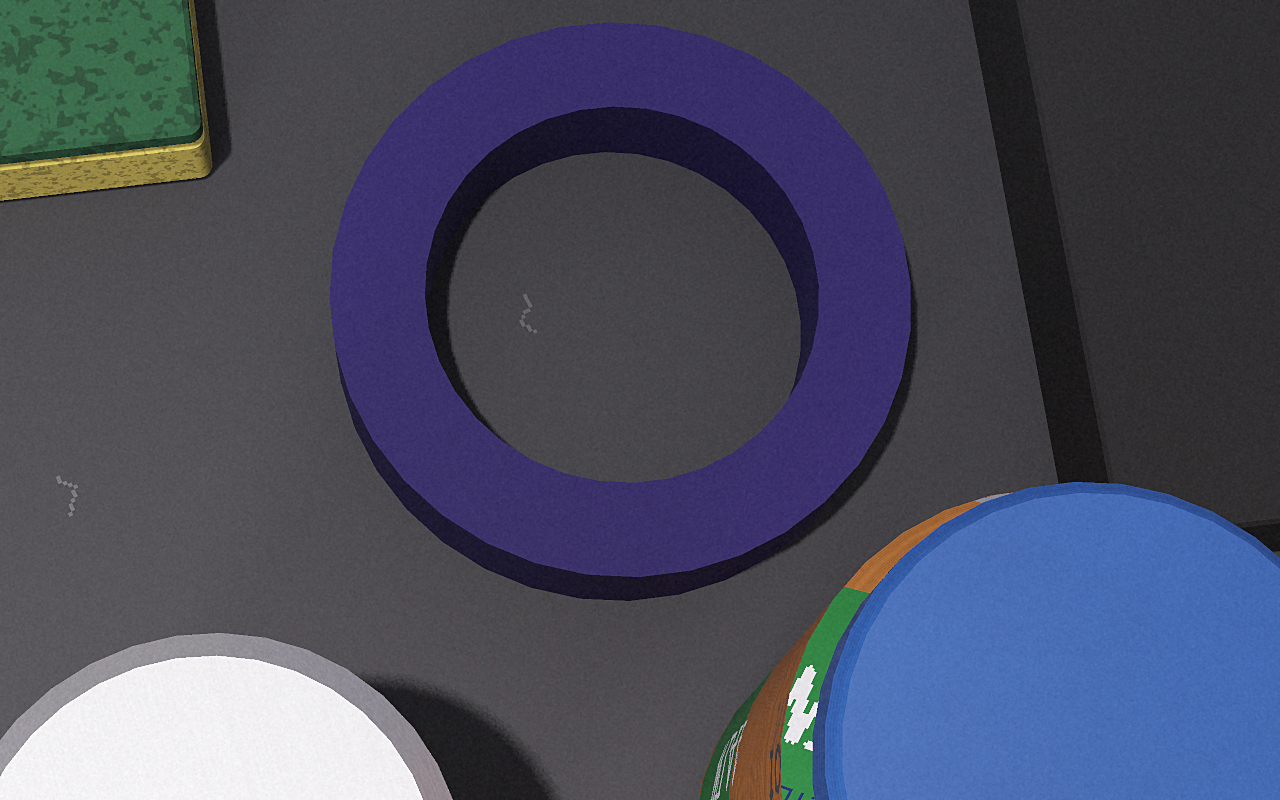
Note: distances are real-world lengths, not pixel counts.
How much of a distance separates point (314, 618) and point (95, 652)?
0.042m

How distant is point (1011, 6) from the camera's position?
1.502ft

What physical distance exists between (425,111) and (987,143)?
12.0cm

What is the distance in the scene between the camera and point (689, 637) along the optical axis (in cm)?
44.8

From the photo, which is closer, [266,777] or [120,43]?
[266,777]

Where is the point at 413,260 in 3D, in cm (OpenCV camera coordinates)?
(-4.3, -2.7, 43.9)

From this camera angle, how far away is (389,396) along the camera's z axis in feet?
1.415

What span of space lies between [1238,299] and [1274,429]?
2.6 cm

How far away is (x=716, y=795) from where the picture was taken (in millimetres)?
398

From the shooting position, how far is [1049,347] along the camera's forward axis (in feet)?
1.501

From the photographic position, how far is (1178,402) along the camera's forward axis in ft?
1.422

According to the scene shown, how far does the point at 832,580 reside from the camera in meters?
0.453

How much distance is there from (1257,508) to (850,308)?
0.279 feet

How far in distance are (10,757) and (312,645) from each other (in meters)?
0.120

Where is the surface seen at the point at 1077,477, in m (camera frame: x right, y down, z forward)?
(0.086, 0.015, 0.448)

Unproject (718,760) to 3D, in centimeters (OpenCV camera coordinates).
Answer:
(1.4, 6.5, 41.1)

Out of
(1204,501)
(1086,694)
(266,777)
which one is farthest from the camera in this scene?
(1204,501)

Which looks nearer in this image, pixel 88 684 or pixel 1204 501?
pixel 88 684

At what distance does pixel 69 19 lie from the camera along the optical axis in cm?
44.5

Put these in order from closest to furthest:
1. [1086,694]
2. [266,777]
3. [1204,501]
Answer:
[1086,694]
[266,777]
[1204,501]

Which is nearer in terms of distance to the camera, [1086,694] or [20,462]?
[1086,694]

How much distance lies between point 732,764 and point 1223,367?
129 millimetres

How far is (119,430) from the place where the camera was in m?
0.450
